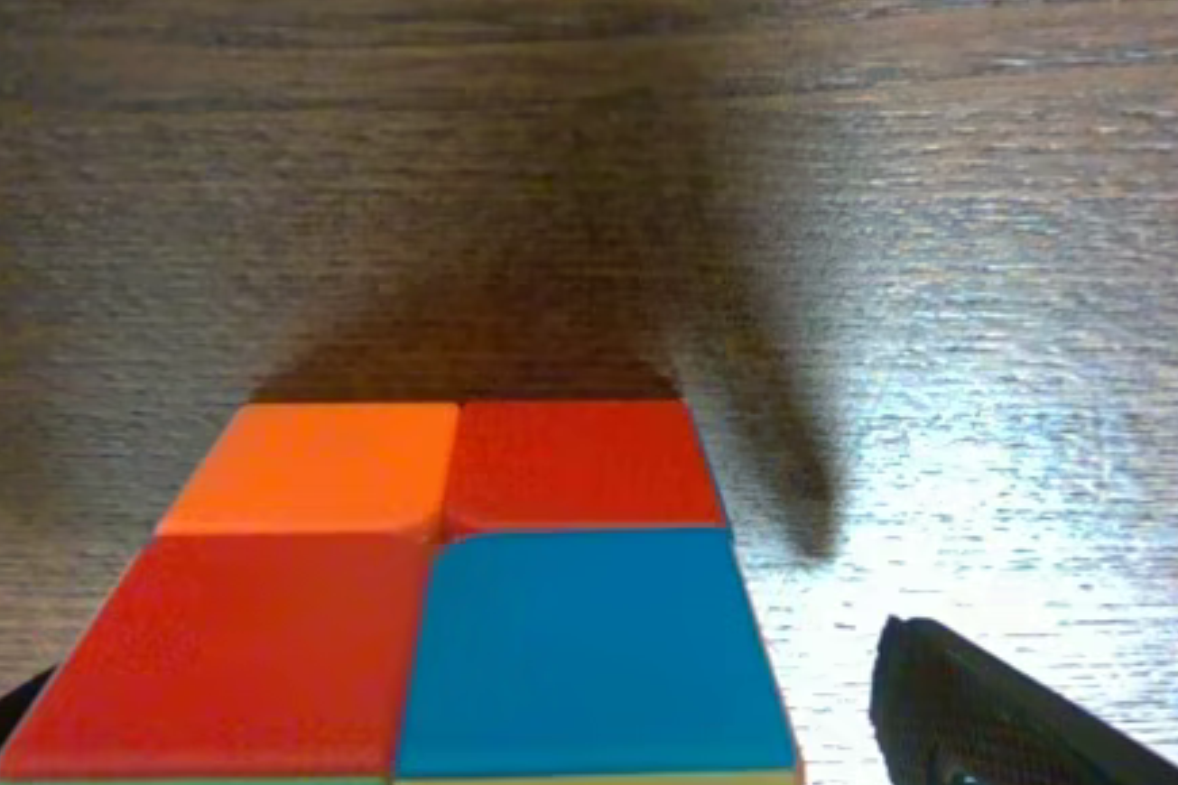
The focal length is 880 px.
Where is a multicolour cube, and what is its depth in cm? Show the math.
Position in the image: (423, 634)
Edges: (98, 613), (751, 613)
Size in the image = 751 - 98 = 653 px
Real size: about 4.9 cm
Distance from the camera = focal length * real size / size in the image = 880 * 4.9 / 653 = 6.6 cm
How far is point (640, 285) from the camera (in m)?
0.092
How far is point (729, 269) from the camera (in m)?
0.091
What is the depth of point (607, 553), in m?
0.073
